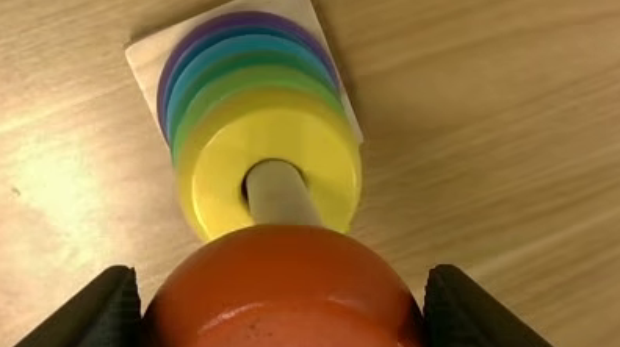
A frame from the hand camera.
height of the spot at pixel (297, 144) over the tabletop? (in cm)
Its height is 12.2 centimeters.
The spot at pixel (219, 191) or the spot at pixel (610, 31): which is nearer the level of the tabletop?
The spot at pixel (610, 31) is lower.
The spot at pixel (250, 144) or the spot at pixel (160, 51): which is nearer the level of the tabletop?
The spot at pixel (160, 51) is lower.
